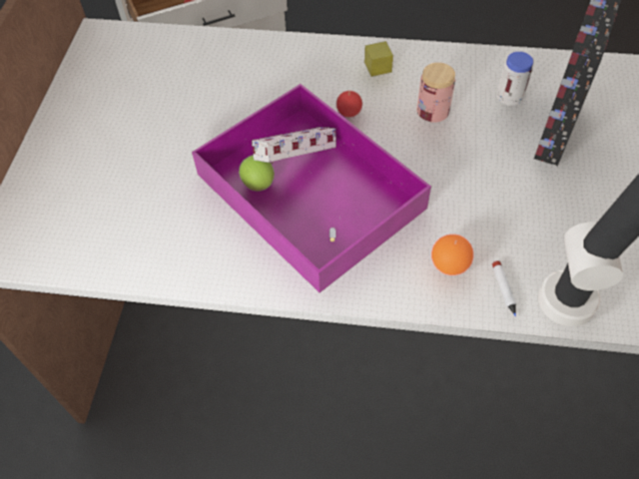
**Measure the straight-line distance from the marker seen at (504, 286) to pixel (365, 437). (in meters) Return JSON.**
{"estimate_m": 0.89}

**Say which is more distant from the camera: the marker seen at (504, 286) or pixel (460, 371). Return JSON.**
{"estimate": "pixel (460, 371)"}

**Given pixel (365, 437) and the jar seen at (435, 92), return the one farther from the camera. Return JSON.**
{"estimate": "pixel (365, 437)"}

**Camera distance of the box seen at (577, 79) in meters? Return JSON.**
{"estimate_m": 1.28}

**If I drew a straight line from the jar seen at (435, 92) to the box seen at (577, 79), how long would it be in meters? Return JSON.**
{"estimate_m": 0.30}

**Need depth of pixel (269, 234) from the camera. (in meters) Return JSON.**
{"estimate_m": 1.33}

